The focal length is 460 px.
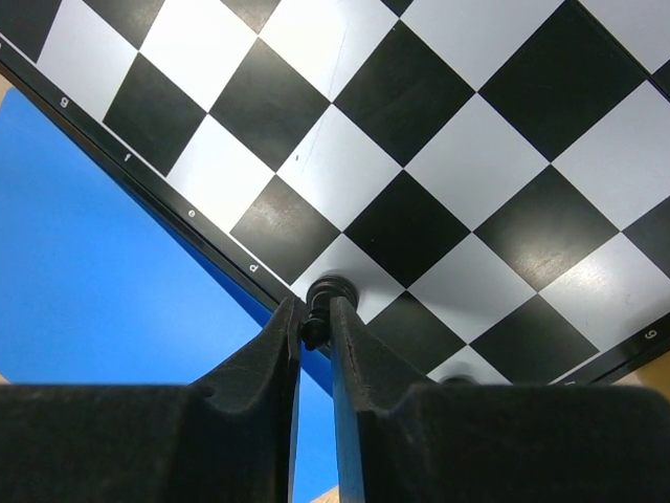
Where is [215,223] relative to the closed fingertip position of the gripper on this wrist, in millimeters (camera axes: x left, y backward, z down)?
(40, -25, -28)

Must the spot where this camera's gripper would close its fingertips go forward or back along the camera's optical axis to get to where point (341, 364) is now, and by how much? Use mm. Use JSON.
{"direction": "back", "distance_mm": 53}

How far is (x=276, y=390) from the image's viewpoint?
0.252 feet

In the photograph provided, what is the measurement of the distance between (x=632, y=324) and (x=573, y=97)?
0.078 meters

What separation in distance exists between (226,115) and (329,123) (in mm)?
36

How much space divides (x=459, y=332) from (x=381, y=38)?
104 millimetres

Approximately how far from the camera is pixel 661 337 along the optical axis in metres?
0.154

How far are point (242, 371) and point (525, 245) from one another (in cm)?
10.8

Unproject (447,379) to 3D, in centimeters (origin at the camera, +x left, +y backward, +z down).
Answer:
(-4.4, -17.8, 5.0)

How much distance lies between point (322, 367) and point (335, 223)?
0.220 ft

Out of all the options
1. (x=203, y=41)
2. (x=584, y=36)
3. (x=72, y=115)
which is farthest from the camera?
(x=72, y=115)

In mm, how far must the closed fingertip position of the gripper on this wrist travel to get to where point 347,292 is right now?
23

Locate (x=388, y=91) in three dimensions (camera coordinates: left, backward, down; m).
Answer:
(-0.017, -0.143, -0.050)

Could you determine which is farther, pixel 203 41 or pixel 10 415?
pixel 203 41

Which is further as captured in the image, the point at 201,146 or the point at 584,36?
the point at 201,146

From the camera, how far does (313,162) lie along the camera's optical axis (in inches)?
6.16

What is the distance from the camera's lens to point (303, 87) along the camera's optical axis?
0.484 feet

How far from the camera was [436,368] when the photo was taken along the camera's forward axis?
0.580 ft

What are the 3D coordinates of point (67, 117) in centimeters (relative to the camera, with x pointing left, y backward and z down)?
(10.3, -17.0, -5.1)

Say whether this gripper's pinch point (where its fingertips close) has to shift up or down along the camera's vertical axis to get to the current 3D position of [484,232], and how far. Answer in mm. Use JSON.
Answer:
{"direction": "up", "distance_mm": 24}

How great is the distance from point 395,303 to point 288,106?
8.0 centimetres

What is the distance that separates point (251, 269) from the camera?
17.8 centimetres

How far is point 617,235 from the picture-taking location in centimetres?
14.4

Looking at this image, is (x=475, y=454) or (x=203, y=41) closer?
(x=475, y=454)

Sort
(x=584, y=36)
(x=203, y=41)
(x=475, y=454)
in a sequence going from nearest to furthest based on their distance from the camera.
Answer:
(x=475, y=454) → (x=584, y=36) → (x=203, y=41)

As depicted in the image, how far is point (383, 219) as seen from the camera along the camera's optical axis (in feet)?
0.520

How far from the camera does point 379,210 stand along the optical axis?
15.8 cm
